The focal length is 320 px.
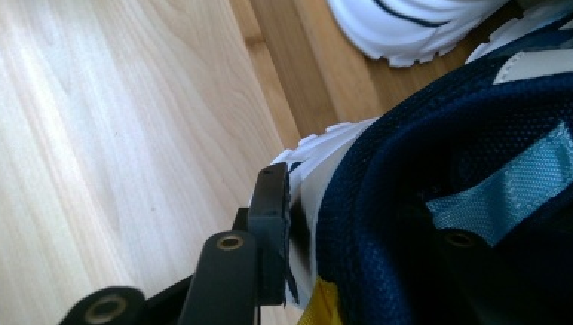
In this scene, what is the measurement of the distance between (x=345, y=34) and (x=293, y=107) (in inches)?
7.46

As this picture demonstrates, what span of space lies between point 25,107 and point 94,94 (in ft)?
0.200

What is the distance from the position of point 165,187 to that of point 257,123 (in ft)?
0.372

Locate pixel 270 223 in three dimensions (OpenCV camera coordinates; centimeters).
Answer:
(-0.4, 1.5, 7.9)

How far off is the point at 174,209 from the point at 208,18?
20.2 cm

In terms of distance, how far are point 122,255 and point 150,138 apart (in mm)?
118

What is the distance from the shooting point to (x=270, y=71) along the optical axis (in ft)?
1.108

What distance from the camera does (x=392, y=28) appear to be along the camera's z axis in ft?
0.457

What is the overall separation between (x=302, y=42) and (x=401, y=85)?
0.697ft

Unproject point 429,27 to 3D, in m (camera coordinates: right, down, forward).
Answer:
(0.063, -0.059, 0.139)

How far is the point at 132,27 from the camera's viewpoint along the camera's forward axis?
1.088 ft

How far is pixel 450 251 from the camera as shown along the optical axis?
63 mm

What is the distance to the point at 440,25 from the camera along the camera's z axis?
13.9cm

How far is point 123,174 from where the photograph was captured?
322 millimetres

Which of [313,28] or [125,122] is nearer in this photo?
[313,28]

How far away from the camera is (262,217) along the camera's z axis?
79 millimetres

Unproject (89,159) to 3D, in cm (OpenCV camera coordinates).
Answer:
(-19.1, -0.3, 31.9)

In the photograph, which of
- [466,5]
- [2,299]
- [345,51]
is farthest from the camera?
[2,299]

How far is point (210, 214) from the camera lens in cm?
33.2

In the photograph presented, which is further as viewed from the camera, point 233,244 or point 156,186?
point 156,186

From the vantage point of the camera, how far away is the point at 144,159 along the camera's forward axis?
0.326 metres

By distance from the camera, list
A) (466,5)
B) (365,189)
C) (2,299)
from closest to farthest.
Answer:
(365,189), (466,5), (2,299)

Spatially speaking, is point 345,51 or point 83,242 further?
point 83,242
